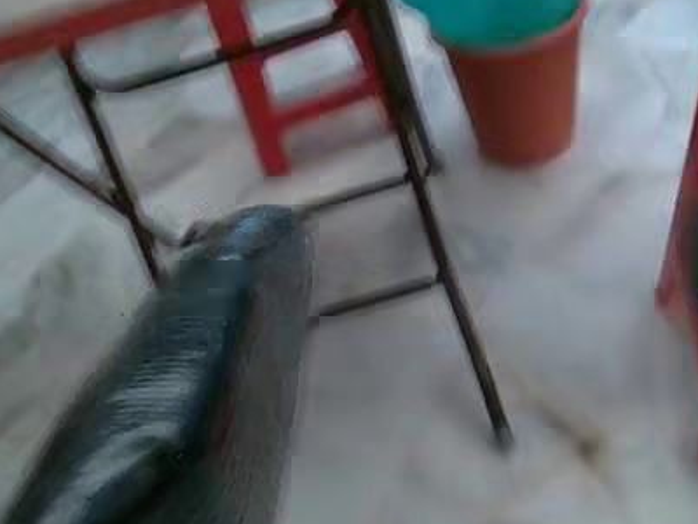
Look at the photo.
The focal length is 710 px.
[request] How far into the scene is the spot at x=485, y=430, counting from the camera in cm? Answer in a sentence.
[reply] The camera is 97.8 centimeters from the spot at x=485, y=430.
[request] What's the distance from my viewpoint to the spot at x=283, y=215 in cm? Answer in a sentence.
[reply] I'd say 9.4 centimeters.
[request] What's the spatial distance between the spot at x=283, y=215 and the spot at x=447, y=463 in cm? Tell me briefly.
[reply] Around 92.1 centimeters, point to point.
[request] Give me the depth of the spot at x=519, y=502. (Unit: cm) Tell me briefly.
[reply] About 89.2 centimeters from the camera.
